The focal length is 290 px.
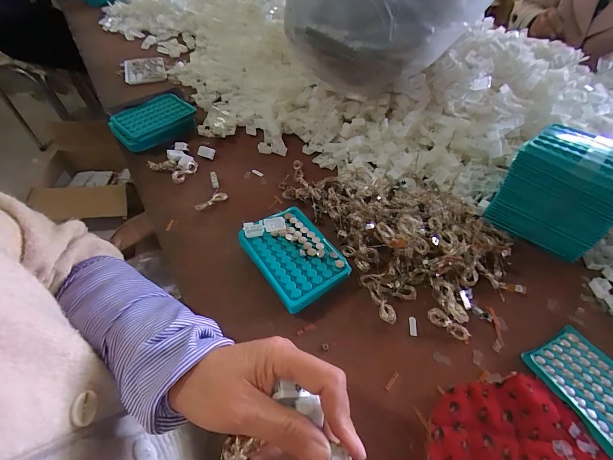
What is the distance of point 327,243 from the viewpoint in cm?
38.4

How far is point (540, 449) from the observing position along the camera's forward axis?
27.5 centimetres

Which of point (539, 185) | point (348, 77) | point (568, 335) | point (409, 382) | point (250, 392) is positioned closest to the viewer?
point (250, 392)

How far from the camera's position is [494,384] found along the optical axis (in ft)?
1.015

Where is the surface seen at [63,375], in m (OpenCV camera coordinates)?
(-0.173, 0.103, 0.206)

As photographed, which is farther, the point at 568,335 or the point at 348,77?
the point at 348,77

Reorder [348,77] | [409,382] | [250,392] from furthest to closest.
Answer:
[348,77] > [409,382] > [250,392]

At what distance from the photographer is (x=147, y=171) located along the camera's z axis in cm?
51.4

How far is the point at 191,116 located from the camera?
59.3cm

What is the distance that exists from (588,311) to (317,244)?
14.49 inches

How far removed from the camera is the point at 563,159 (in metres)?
0.365

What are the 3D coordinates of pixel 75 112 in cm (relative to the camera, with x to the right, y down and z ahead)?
(-175.6, -88.9, 220.2)

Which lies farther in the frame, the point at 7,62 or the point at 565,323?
the point at 7,62

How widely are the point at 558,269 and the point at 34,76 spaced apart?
228.4cm

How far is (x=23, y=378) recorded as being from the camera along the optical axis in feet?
0.606

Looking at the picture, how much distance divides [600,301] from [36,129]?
8.454 ft

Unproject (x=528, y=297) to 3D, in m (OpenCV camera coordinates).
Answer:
(0.299, 0.091, 0.391)

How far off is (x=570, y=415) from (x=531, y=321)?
103 mm

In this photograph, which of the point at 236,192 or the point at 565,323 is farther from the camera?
the point at 236,192

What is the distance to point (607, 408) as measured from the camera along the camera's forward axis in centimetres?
30.2

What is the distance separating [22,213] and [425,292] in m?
0.456

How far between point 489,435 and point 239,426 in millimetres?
250

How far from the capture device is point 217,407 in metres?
0.188
